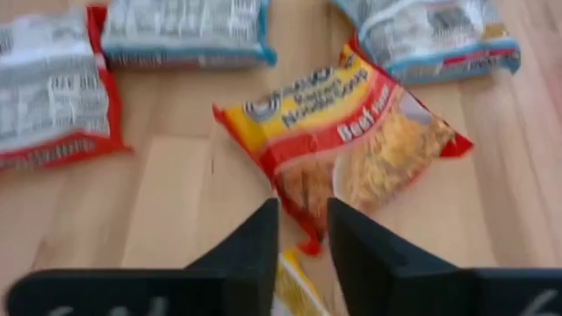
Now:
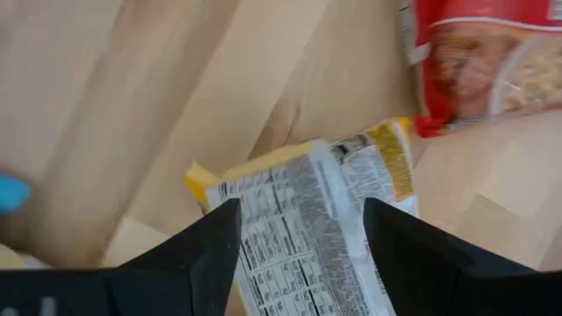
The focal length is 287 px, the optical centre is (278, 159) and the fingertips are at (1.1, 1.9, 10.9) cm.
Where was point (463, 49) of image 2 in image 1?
[300, 181]
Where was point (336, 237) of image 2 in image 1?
out of view
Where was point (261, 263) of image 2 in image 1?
out of view
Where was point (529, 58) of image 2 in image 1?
[350, 166]
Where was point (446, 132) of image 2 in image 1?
[327, 246]
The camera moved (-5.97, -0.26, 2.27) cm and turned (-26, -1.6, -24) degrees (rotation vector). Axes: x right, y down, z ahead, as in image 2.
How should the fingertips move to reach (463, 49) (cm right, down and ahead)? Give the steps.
Match in image 1: (300, 181)
Lens distortion: small
Without the rotation = (300, 181) rotated by (26, 1.6, 24) degrees = (327, 59)
Disparity in x = 327 − 463 = -136 px
Pixels from centre = 327 − 278 = 49 px
Depth = (focal length × move right − pixels from centre × move ahead) ÷ disparity = (287 × (-5.97) − 49 × 2.27) ÷ (-136) = (-1713.39 − 111.23) ÷ (-136) = -1824.62 ÷ (-136) = 13.4 cm
Right of the camera = (x − centre x) × depth ÷ focal length = (463 − 278) × 13.4 ÷ 287 = 8.6 cm
Down from the camera = (y − centre y) × depth ÷ focal length = (49 − 159) × 13.4 ÷ 287 = -5.1 cm
From the fingertips = (right, down, depth) − fingertips = (8.6, -5.1, 13.4) − (1.1, 1.9, 10.9) = (7.5, -7.0, 2.5) cm
Would the fingertips close on that exact spot? no
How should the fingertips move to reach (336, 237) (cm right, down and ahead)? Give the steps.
Match in image 1: out of view, so can't triangulate
Depth ≈ 11.8 cm
Right of the camera = (x − centre x) × depth ÷ focal length = (336 − 278) × 11.8 ÷ 287 = 2.4 cm
Down from the camera = (y − centre y) × depth ÷ focal length = (237 − 159) × 11.8 ÷ 287 = 3.2 cm
From the fingertips = (right, down, depth) − fingertips = (2.4, 3.2, 11.8) − (1.1, 1.9, 10.9) = (1.3, 1.3, 0.9) cm
Would the fingertips close on that exact spot? maybe
